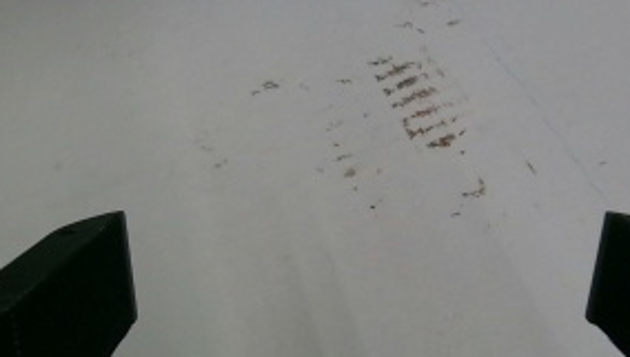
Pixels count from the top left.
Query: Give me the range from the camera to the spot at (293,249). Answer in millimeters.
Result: 230
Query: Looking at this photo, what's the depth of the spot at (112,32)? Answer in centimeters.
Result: 31.0
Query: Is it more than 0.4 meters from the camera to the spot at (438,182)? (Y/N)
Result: N
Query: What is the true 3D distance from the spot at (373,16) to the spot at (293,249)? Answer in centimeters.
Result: 16.8
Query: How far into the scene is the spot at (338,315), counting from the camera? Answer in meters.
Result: 0.213
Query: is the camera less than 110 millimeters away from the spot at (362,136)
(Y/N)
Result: N
